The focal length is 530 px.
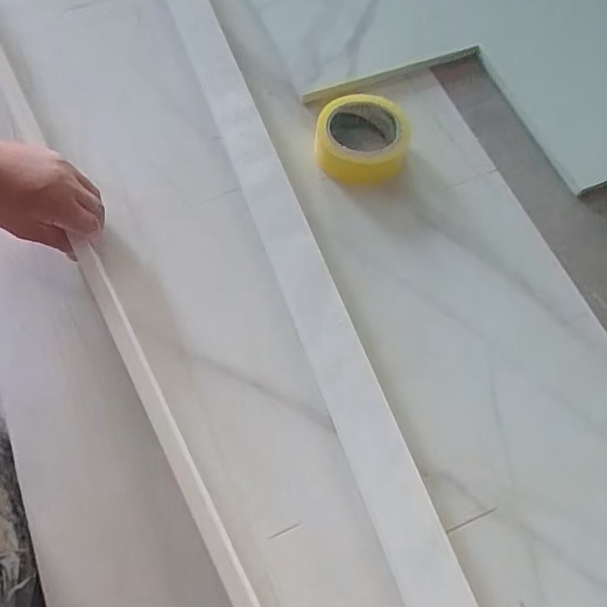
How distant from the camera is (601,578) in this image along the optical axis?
18.37 inches

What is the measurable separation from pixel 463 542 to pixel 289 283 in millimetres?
285

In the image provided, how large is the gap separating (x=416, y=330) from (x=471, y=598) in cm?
24.5

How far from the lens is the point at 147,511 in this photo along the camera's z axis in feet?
1.523

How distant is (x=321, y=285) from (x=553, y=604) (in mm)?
346

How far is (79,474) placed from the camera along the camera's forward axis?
1.529 feet

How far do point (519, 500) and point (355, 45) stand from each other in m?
0.567

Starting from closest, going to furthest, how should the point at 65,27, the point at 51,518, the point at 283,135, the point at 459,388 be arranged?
the point at 51,518 → the point at 459,388 → the point at 283,135 → the point at 65,27

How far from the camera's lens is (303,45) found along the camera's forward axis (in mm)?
791

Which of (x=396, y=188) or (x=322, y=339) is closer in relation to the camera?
(x=322, y=339)

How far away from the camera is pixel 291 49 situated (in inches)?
31.72

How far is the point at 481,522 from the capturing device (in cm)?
48.1

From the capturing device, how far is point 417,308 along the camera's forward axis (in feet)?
1.821

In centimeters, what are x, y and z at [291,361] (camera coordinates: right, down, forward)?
(-1.1, 5.7, 51.3)

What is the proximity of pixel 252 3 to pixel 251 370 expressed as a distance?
52.8 centimetres

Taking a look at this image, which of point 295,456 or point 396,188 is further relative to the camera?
point 396,188

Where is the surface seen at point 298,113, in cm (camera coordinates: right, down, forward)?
(-0.5, -22.0, 61.0)

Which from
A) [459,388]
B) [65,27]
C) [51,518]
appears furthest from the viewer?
[65,27]

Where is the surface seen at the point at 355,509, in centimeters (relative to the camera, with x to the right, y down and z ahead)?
(4.7, 18.4, 47.2)

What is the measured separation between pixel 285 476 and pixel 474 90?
0.511 m

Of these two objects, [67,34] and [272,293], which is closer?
[272,293]

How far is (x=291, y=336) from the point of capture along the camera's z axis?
51.5 centimetres

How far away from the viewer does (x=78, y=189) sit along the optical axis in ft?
1.634
